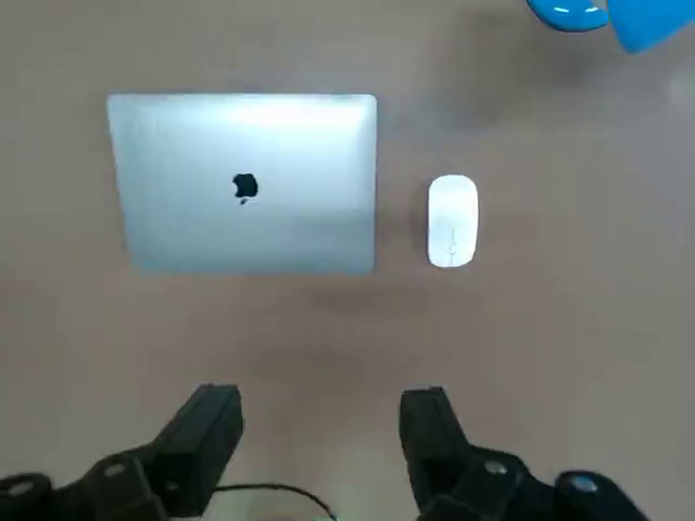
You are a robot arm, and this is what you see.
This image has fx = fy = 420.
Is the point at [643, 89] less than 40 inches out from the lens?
Yes
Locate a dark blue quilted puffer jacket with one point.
I don't see any dark blue quilted puffer jacket in this image.
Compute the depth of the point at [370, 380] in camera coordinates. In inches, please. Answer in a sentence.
The point at [370, 380] is at a depth of 22.5 inches.
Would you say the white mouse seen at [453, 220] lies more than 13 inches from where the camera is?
Yes
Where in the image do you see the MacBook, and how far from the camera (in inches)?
[244, 180], 19.4 inches
